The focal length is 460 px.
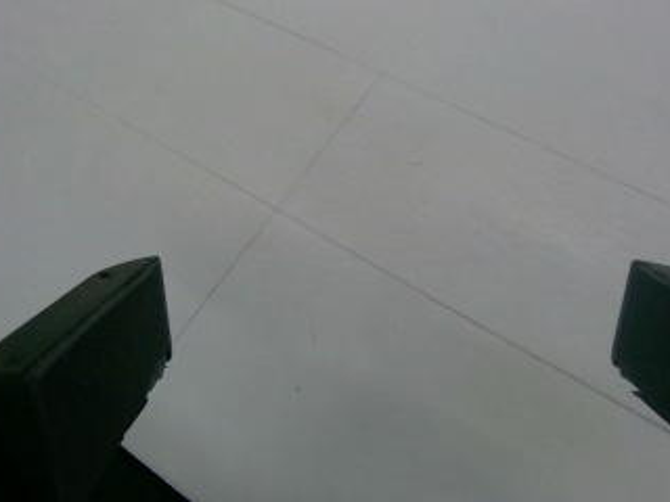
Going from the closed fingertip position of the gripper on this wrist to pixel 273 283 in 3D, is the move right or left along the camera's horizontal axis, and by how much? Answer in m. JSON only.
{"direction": "left", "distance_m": 0.037}

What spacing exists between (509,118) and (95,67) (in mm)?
214

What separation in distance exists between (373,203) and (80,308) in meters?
0.147

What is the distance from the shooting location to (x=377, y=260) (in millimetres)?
192

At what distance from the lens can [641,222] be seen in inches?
7.61

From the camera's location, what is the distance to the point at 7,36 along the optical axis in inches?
9.93

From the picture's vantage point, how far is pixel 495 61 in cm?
23.2

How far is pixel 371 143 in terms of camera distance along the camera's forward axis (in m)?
0.216

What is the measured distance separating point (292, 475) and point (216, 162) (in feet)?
0.455

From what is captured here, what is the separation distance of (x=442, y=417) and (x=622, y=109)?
173mm

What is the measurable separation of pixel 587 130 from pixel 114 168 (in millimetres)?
225

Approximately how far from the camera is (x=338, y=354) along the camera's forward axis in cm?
17.8

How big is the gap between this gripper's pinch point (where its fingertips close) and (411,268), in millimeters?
81

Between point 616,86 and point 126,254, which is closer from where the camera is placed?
point 126,254

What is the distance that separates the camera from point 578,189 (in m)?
0.201

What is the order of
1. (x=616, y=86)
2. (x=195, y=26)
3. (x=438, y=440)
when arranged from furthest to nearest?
(x=195, y=26) → (x=616, y=86) → (x=438, y=440)

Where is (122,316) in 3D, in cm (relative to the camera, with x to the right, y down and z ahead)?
(-3.5, 1.1, 7.5)

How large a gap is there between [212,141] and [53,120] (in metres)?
0.083

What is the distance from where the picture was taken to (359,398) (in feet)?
0.561

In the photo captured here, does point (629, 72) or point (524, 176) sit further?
point (629, 72)

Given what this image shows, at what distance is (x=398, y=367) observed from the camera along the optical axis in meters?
0.175

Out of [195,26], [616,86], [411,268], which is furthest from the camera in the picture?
[195,26]

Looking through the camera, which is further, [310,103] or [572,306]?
[310,103]

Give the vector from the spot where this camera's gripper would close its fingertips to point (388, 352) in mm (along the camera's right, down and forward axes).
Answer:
(9, 33, 65)

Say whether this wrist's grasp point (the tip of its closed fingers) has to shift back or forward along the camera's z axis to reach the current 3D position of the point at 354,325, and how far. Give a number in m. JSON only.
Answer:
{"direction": "forward", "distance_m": 0.070}

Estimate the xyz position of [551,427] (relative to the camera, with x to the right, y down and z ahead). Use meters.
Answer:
(0.079, 0.065, 0.164)

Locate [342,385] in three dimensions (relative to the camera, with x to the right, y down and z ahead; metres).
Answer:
(0.003, 0.051, 0.173)
